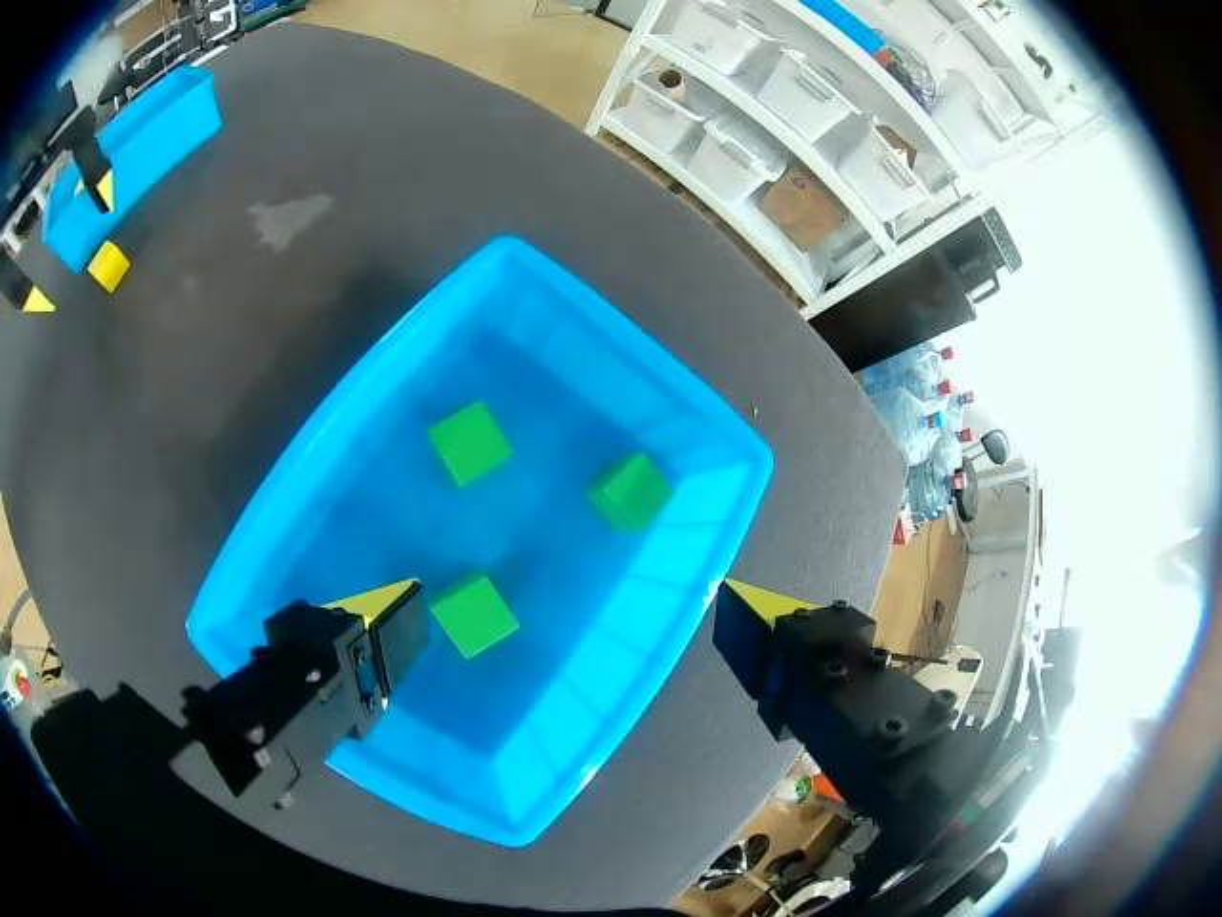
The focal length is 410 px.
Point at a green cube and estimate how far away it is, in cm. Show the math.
Position in the image: (468, 440)
Opposite edges: (454, 415), (487, 473)
Apparent size = sqrt((487 - 454)^2 + (473 - 415)^2) = 67 px
Real size: about 3.0 cm
Distance = focal length * real size / apparent size = 410 * 3.0 / 67 = 18.4 cm
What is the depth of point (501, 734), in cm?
17.2
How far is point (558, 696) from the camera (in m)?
0.17
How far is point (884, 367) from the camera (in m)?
1.25
